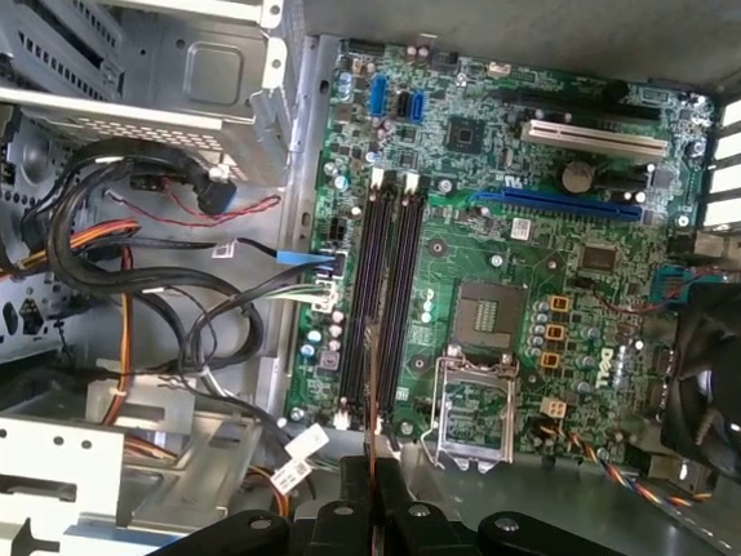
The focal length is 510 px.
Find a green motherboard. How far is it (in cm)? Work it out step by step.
Pixel: (553, 293)
Edges: (314, 232), (678, 290)
Size in the image = √((678 − 314)² + (290 − 232)²) = 369 px
Physical size ≈ 23.0 cm
Depth = focal length × physical size ÷ size in the image = 510 × 23.0 ÷ 369 = 31.8 cm
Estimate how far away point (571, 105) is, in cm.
31.2
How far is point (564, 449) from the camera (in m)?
0.336
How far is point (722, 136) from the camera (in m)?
0.317
